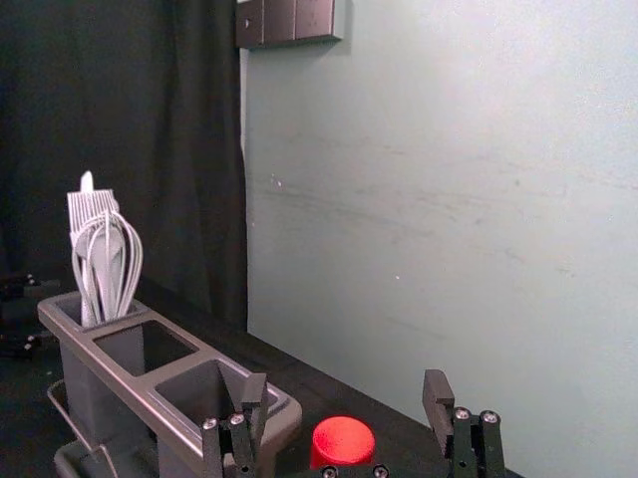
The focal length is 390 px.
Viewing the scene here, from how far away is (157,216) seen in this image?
90.1 cm

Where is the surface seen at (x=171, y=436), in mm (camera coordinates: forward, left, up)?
(194, 73, -98)

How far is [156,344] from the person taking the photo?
0.967 feet

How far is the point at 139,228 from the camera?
0.884 metres

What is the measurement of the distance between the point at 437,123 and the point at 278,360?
451 mm

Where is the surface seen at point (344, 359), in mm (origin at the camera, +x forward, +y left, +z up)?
(867, -58, -266)

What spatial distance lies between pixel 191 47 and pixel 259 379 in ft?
2.807

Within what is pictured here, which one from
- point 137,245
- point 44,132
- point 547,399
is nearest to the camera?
point 137,245

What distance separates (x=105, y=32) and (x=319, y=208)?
53.1 cm

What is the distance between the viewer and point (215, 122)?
88.7cm

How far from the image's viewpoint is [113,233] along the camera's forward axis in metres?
0.296

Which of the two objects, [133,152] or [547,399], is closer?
[547,399]

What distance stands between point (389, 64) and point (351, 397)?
21.48 inches

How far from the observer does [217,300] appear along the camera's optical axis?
100.2cm

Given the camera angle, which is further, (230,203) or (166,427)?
(230,203)

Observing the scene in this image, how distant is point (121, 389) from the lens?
22.4 centimetres

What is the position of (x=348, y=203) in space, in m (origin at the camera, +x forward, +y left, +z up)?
(0.785, -0.061, 0.073)

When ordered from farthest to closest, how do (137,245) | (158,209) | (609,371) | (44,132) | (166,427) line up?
(158,209) > (44,132) > (609,371) > (137,245) > (166,427)

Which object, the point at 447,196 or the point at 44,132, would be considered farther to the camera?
the point at 44,132

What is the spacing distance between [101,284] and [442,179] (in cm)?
53.7

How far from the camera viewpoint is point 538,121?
0.557 m

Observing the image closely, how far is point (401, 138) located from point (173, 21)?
53.2 centimetres

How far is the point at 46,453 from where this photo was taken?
0.363 m
